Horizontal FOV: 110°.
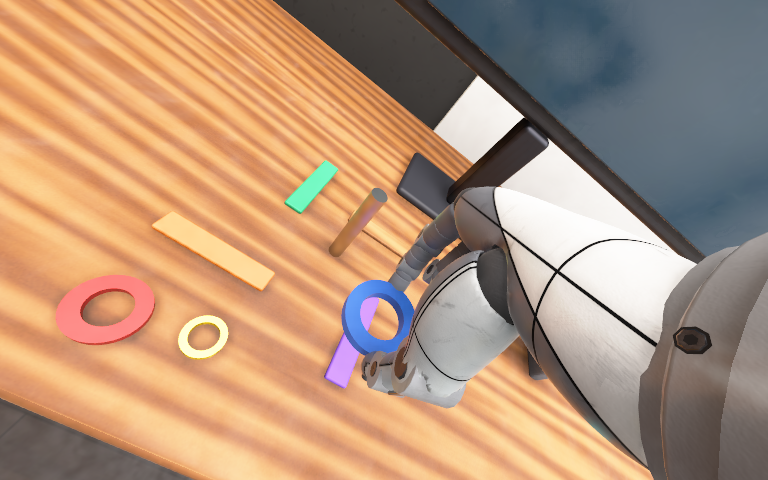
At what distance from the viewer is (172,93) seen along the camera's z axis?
41.3 centimetres

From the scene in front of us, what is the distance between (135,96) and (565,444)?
86.0 cm

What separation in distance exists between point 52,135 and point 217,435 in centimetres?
37.2

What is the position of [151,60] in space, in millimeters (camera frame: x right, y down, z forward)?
(-366, -282, 425)

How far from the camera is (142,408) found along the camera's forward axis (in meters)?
0.23

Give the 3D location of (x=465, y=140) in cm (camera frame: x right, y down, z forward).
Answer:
(56.6, -69.0, 187.2)

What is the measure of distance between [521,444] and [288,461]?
35.2cm

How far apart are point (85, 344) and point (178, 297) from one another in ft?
0.24

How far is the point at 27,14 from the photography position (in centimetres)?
35.9

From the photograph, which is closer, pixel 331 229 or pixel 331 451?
pixel 331 451

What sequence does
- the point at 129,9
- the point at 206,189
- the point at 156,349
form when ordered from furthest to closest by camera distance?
the point at 129,9, the point at 206,189, the point at 156,349

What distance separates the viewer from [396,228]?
51.9 centimetres

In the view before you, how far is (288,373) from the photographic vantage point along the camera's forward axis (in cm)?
30.2

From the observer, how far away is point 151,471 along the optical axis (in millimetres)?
702

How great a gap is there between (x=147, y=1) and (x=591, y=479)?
3.716 ft

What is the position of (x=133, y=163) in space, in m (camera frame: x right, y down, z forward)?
(-0.308, -0.094, 0.331)

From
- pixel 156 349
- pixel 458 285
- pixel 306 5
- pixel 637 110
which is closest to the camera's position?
pixel 458 285

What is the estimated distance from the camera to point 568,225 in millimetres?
71

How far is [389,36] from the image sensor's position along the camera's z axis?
5.486ft

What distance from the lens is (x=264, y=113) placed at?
49.4 centimetres

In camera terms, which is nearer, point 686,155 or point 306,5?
point 686,155

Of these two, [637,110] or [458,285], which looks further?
[637,110]

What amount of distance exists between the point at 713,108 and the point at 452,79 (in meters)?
1.58
